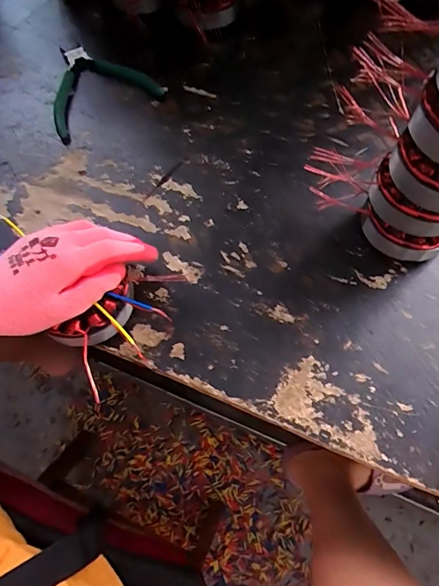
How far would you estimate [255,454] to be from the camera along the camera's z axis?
85.3 cm

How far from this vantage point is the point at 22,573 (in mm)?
342

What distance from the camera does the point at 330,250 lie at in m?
0.406

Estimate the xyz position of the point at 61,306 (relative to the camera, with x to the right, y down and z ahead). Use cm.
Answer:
(-12.6, 1.1, 31.9)

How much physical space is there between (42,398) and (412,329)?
32.90 inches

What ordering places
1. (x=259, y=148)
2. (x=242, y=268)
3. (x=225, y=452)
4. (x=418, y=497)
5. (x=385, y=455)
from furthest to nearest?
1. (x=225, y=452)
2. (x=418, y=497)
3. (x=259, y=148)
4. (x=242, y=268)
5. (x=385, y=455)

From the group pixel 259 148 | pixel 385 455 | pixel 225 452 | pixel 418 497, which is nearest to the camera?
pixel 385 455

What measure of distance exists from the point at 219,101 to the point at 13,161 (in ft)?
0.835

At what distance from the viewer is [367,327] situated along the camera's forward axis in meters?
0.374

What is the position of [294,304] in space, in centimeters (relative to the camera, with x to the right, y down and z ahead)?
(7.2, 1.1, 38.5)

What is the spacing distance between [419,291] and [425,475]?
164mm

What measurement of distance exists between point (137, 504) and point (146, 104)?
2.480 feet

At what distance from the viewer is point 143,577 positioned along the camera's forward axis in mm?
465

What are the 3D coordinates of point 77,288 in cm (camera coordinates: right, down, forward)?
(-11.4, -0.4, 32.1)

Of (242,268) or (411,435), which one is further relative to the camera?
(242,268)

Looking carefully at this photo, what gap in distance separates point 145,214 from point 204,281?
0.339 ft

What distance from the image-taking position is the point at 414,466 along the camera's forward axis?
328mm

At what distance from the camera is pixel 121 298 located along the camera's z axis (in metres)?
0.346

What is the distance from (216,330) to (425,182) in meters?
0.210

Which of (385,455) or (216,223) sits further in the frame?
(216,223)

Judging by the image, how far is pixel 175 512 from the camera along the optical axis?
82.0 centimetres

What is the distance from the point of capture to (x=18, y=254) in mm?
319

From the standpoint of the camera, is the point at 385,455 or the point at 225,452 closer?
the point at 385,455
